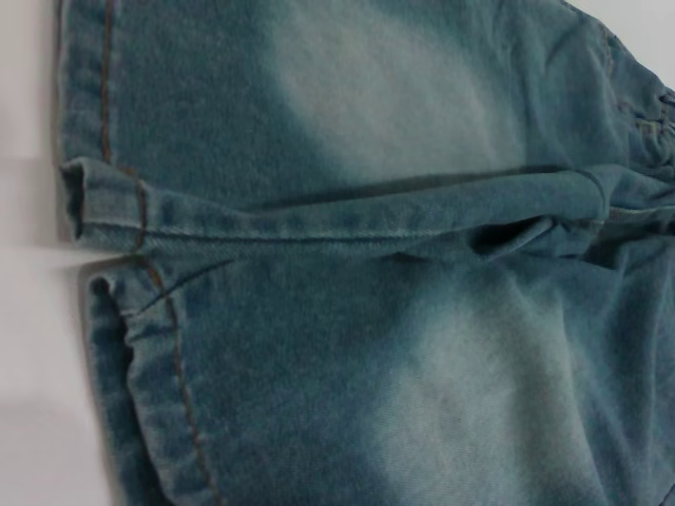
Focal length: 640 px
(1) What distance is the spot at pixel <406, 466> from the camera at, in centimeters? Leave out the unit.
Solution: 24.8
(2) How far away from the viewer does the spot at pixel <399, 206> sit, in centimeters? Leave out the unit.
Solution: 23.4
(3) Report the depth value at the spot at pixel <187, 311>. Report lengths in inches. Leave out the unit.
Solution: 7.7
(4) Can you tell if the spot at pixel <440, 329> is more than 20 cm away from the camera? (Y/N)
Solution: Y
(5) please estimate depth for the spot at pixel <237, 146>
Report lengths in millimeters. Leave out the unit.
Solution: 230
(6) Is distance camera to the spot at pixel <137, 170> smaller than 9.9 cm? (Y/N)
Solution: N
